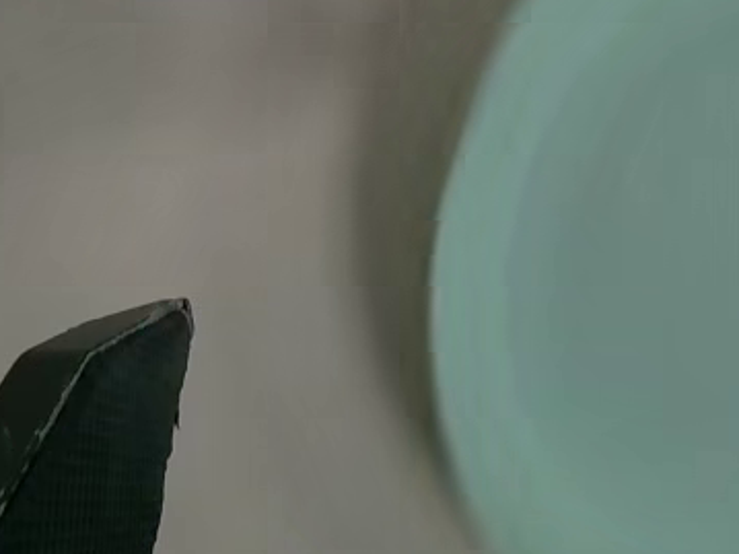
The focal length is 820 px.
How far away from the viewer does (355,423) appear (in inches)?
6.05

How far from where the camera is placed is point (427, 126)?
0.501ft

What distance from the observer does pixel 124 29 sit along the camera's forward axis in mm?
140

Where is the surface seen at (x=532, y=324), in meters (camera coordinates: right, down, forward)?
(0.033, 0.009, 0.162)

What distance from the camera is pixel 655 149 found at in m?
0.164

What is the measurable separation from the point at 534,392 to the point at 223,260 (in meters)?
0.067

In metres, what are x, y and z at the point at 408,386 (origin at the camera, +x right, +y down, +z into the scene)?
(0.008, 0.021, 0.156)

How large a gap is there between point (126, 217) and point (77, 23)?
3.4 cm

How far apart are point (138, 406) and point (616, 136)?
11.4 centimetres

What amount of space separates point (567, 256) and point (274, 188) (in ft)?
0.197

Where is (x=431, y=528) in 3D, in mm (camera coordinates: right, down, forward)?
(12, 49, 160)

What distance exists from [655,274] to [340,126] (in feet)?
0.238

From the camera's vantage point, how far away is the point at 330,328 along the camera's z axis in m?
0.151

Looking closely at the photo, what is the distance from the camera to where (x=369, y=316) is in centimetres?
15.3

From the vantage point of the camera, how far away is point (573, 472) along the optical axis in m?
0.167

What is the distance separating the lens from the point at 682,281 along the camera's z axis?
0.554ft

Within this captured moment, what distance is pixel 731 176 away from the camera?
16.9 centimetres
